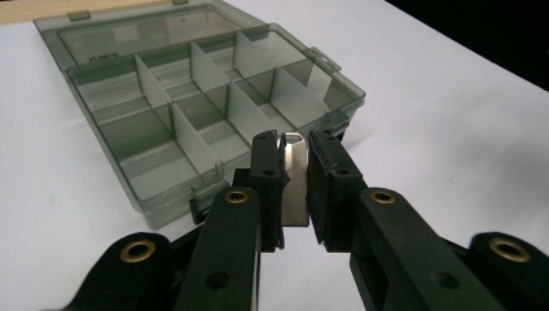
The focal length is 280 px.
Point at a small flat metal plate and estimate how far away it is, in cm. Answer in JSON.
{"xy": [294, 176], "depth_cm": 9.5}
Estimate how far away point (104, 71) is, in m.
0.21
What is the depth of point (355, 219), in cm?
7.8
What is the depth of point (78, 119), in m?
0.22
